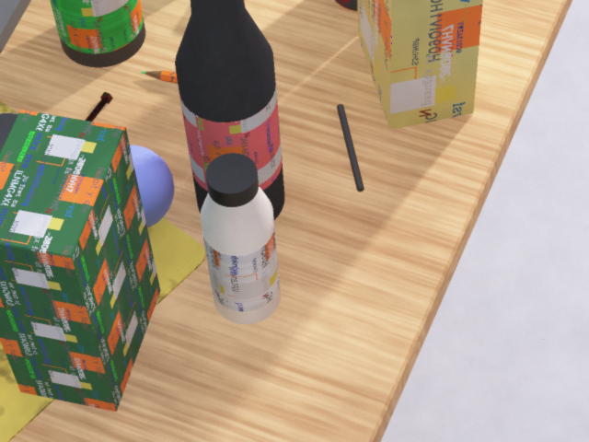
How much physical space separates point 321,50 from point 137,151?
191 millimetres

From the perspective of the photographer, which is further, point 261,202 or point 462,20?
point 462,20

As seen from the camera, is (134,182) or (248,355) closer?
(134,182)

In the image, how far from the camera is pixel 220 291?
904 millimetres

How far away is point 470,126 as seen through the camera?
1014 millimetres

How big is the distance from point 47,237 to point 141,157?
183 millimetres

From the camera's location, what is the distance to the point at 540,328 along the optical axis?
1.617 metres

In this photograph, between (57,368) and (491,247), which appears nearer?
(57,368)

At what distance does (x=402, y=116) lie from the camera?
1.006 metres

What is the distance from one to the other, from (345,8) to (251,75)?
247 millimetres

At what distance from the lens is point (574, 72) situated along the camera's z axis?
1.842 m

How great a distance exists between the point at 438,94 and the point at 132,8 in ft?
0.752

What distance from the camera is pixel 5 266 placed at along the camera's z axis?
780mm

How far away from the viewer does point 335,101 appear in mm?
1033

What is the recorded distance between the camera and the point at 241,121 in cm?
87.6

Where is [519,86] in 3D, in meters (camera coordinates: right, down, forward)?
(0.161, -0.096, 1.035)

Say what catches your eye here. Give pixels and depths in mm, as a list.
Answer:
- bottle (239,241): 853 mm

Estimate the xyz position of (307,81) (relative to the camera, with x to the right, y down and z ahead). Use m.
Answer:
(0.010, -0.101, 1.046)
